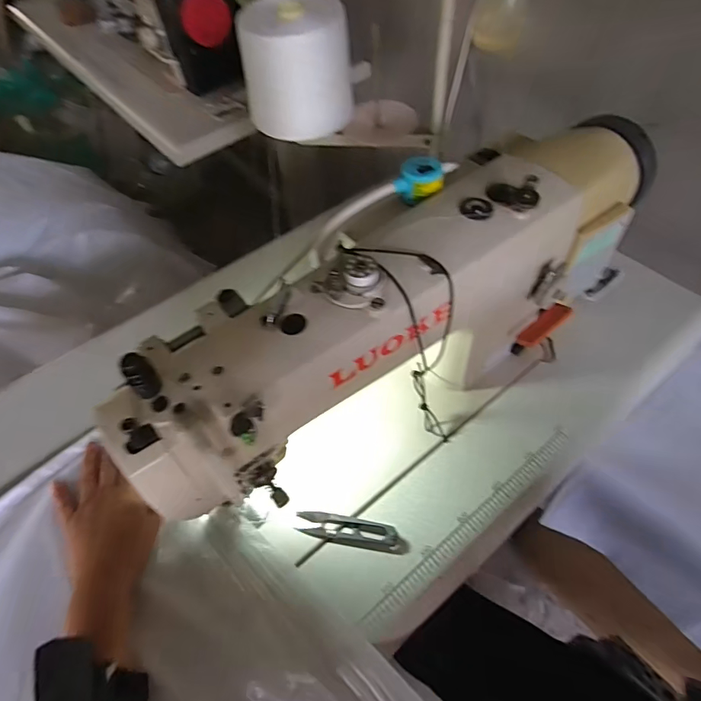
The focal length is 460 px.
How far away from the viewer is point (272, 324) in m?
0.339

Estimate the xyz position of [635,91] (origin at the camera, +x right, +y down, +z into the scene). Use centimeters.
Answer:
(44.1, -40.0, 71.4)

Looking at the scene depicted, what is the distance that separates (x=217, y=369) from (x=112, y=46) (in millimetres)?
1584

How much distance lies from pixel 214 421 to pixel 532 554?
1058 millimetres

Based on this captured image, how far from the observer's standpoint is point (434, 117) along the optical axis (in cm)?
73.8

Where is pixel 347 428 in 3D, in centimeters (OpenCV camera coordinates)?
(-0.3, 8.8, 52.1)

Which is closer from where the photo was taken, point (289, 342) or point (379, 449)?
point (289, 342)

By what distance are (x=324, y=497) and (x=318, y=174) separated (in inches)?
38.93

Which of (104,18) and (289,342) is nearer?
(289,342)

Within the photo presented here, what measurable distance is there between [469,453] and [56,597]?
434 mm

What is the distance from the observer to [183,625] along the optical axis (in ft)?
1.382

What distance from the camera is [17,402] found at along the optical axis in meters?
0.598

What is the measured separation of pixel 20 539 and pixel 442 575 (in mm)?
427

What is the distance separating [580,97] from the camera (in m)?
0.786

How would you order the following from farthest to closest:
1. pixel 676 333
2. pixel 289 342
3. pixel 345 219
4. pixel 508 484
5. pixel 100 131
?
pixel 100 131, pixel 676 333, pixel 508 484, pixel 345 219, pixel 289 342

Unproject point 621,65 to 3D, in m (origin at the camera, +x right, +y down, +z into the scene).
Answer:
(0.428, -0.450, 0.729)

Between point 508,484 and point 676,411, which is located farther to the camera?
point 676,411

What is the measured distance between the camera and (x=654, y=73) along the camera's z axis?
69.1cm

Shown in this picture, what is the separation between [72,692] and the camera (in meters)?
0.319

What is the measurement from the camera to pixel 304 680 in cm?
39.8

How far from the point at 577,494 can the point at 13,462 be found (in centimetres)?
88.7

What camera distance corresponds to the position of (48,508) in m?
0.485

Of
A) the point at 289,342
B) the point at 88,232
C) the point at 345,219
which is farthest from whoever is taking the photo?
the point at 88,232
